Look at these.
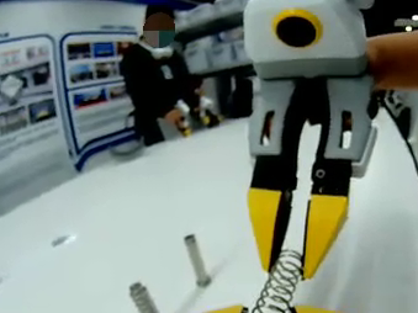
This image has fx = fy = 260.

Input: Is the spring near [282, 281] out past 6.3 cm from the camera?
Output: yes
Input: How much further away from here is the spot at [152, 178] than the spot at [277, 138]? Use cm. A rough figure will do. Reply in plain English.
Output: The spot at [152, 178] is more remote from the camera than the spot at [277, 138] by 57 cm.
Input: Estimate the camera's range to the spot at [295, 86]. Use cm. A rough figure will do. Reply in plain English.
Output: As far as I can tell, the spot at [295, 86] is 16 cm from the camera.
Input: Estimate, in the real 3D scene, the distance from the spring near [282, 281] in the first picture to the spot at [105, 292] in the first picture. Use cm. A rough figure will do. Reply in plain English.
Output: As the crow flies, the spring near [282, 281] in the first picture to the spot at [105, 292] in the first picture is 23 cm.
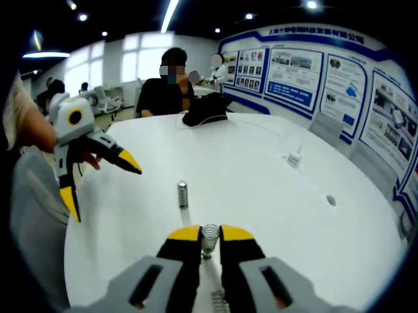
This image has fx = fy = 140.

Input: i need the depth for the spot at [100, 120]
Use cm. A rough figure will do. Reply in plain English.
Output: The spot at [100, 120] appears at a camera distance of 288 cm.
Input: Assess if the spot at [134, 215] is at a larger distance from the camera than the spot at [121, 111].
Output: no
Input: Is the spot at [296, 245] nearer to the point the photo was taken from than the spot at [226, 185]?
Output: yes
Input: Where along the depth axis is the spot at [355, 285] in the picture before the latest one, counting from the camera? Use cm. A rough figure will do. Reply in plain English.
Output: The photo places the spot at [355, 285] in the picture before the latest one at a depth of 19 cm.
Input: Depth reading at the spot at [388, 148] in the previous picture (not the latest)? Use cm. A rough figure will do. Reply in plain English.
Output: The spot at [388, 148] in the previous picture (not the latest) has a depth from the camera of 56 cm.
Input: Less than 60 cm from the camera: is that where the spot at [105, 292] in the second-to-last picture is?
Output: yes
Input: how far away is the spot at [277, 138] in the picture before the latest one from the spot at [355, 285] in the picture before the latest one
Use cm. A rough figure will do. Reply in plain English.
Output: The real-world distance between the spot at [355, 285] in the picture before the latest one and the spot at [277, 138] in the picture before the latest one is approximately 16 cm.
